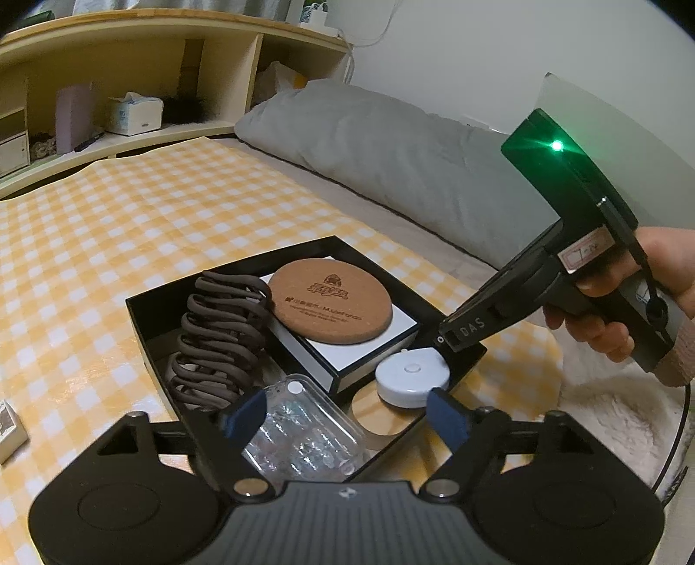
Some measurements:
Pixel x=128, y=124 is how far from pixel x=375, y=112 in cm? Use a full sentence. The vector from pixel x=375, y=112 to pixel x=128, y=124 has a length of 51.9 centimetres.
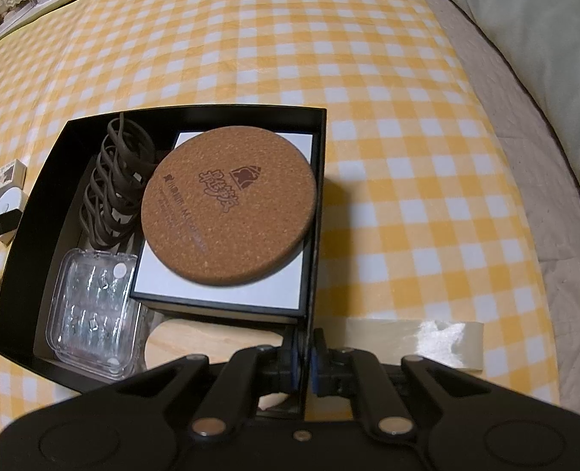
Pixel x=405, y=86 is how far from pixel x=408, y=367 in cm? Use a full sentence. The vector from pixel x=408, y=367 to pixel x=405, y=86 has a length of 26.6 centimetres.
